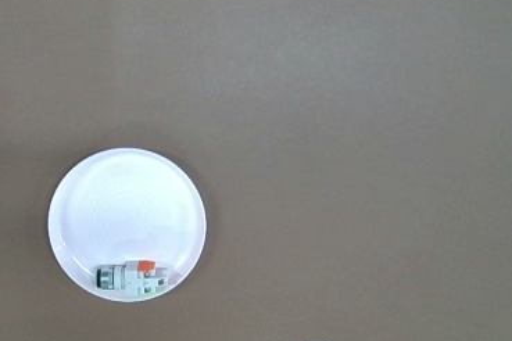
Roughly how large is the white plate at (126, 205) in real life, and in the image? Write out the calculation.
True span ≈ 18.4 cm
Opposite edges: (49, 225), (206, 225)
Span in the image = 206 - 49 = 157 px
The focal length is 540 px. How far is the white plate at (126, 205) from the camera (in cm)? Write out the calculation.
Distance = focal length · true span / span in the image = 540 · 18.4 / 157 = 63.3 cm
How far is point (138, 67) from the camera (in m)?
0.620
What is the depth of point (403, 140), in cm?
62.8
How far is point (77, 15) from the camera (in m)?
0.614
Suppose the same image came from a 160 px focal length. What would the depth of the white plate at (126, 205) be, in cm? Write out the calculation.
Distance = focal length · true span / span in the image = 160 · 18.4 / 157 = 18.8 cm
